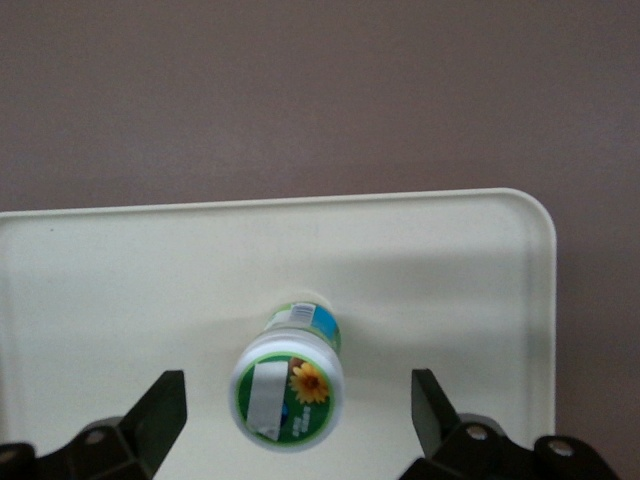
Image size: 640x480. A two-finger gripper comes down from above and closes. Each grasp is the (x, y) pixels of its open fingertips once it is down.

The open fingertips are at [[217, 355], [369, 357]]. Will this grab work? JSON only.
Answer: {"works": true}

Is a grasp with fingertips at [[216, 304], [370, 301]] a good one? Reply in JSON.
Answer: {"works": false, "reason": "slips"}

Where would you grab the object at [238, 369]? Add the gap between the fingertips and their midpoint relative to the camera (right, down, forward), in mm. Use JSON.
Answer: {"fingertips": [[224, 350], [362, 392]], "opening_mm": 77, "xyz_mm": [-17, 70, 206]}

